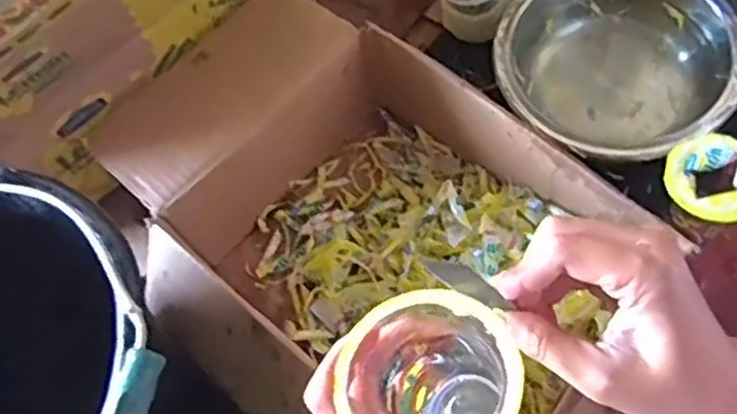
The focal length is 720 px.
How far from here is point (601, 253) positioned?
26.4 cm

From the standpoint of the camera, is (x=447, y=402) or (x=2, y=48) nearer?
(x=447, y=402)

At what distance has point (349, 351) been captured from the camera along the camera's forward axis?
0.29 metres

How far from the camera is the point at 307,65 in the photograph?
0.63 metres

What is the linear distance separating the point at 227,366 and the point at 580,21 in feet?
1.51

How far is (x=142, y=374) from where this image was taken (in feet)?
1.28

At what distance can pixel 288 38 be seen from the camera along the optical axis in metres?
0.64

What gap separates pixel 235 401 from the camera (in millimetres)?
607

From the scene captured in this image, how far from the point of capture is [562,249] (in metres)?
0.27

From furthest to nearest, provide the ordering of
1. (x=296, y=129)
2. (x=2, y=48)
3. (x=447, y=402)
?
(x=296, y=129) > (x=2, y=48) > (x=447, y=402)

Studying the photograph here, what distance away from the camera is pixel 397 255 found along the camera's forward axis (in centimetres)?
64.2

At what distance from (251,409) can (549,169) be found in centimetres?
31.3

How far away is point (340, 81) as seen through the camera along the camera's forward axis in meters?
0.63

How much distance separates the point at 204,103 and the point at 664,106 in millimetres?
426

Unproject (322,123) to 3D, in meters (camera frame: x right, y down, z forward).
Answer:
(-0.037, -0.073, 0.644)

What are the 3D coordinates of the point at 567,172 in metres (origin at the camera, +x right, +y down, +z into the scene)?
(0.159, -0.027, 0.559)

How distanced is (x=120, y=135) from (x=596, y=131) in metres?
0.43

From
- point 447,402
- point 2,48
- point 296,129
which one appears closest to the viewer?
point 447,402

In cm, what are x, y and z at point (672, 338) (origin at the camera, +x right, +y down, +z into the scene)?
(11.5, 5.0, 26.2)

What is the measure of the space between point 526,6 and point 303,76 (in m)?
0.22

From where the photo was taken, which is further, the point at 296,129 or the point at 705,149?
the point at 296,129

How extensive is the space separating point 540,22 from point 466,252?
0.768ft
